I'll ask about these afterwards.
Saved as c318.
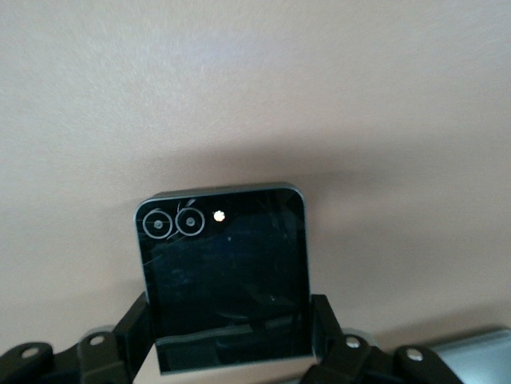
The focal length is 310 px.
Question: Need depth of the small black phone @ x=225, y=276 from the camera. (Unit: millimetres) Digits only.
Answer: 140

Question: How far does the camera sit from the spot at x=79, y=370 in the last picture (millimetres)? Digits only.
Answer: 97

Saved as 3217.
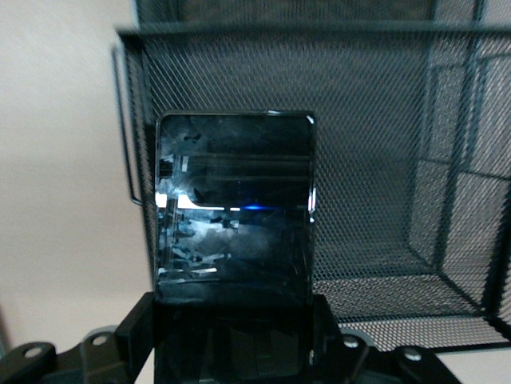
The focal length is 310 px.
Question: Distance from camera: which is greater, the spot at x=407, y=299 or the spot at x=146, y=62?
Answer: spot at x=407, y=299

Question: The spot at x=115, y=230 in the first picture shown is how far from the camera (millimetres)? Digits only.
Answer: 170

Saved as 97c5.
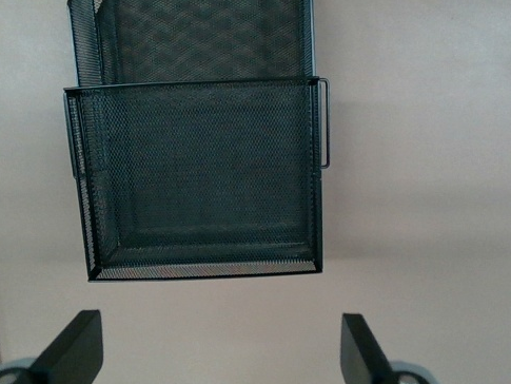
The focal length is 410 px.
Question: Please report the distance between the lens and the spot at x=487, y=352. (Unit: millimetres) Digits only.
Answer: 616

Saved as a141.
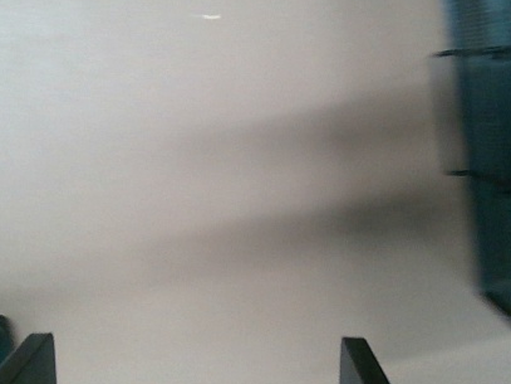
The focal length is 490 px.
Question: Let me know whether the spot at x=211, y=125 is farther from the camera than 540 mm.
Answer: no

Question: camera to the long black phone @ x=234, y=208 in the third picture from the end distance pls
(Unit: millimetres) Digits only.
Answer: 140

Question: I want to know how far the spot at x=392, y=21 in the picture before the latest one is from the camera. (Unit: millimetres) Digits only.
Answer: 517

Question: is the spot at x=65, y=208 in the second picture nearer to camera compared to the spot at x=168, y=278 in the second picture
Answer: no

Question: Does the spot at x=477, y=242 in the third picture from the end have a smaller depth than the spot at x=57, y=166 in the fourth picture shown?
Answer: yes

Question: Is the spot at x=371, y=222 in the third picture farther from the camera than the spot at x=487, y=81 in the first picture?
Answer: yes

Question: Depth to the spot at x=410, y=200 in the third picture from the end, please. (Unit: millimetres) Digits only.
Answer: 340

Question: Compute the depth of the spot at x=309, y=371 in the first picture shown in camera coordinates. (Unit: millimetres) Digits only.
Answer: 89

